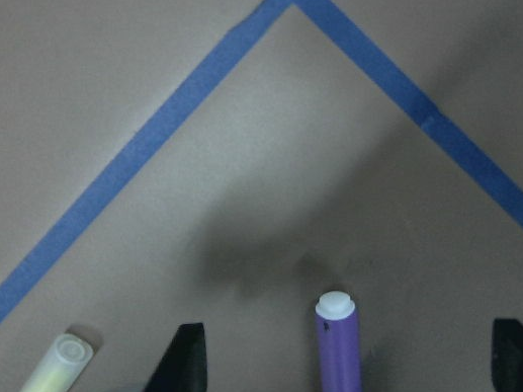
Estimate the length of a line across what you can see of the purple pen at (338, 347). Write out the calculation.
Physical span ≈ 1.5 cm
Edge pixels: (319, 348), (359, 346)
Span in pixels = √((359 - 319)² + (348 - 346)²) = 40 px
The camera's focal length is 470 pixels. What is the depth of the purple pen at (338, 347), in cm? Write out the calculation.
Depth = focal length × physical span / span in pixels = 470 × 1.5 / 40 = 17.6 cm
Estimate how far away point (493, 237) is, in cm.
18.4
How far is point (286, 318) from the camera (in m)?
0.189
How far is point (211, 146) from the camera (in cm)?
17.7
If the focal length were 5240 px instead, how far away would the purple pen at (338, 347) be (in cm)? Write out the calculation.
Depth = focal length × physical span / span in pixels = 5240 × 1.5 / 40 = 196.5 cm
